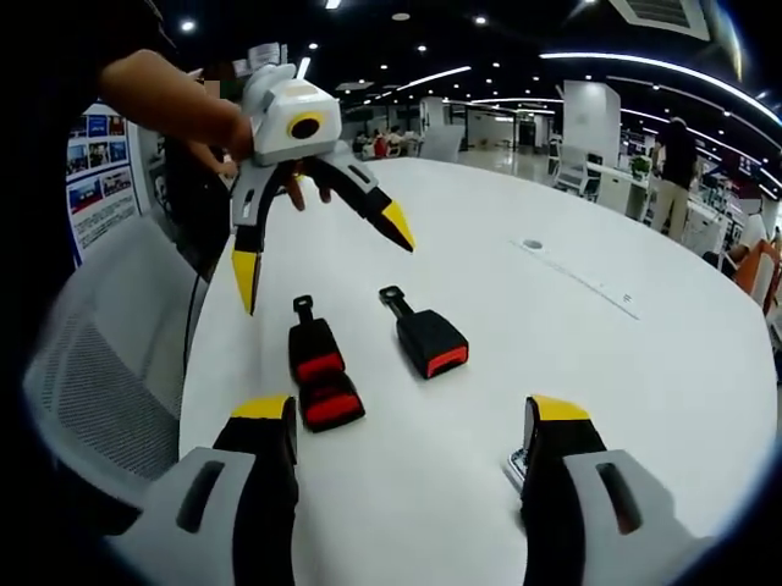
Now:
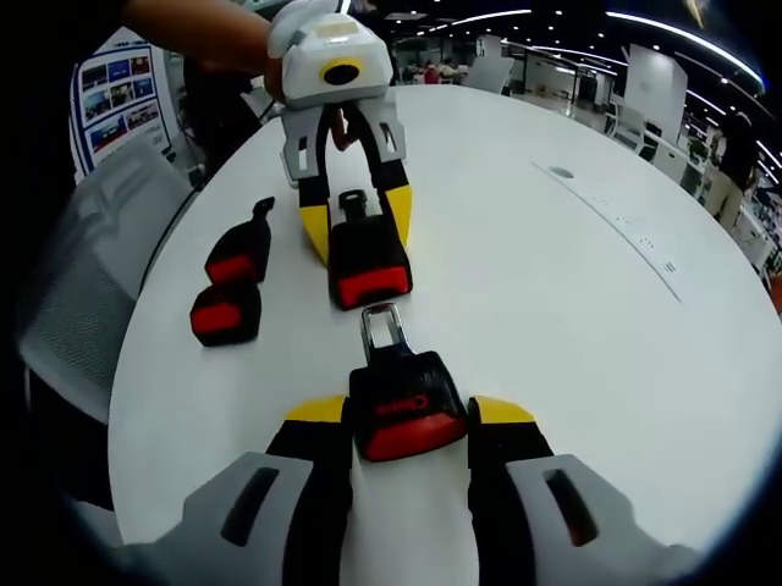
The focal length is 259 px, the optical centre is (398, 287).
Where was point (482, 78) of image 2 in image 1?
[435, 148]
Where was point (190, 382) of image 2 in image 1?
[310, 468]
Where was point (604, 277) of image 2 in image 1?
[582, 321]
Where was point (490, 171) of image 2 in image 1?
[482, 256]
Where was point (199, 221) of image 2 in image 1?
[227, 314]
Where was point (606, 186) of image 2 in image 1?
[568, 245]
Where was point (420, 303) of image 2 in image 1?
[480, 368]
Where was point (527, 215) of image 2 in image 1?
[521, 290]
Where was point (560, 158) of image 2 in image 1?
[527, 228]
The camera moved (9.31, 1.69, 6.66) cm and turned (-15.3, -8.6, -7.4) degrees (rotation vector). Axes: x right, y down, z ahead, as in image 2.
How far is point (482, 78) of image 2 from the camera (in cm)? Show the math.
In image 1: (435, 148)
Lens distortion: too large to triangulate
Depth ≈ 117.2 cm
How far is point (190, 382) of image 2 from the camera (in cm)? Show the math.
In image 1: (310, 468)
Lens distortion: too large to triangulate
Depth ≈ 13.1 cm
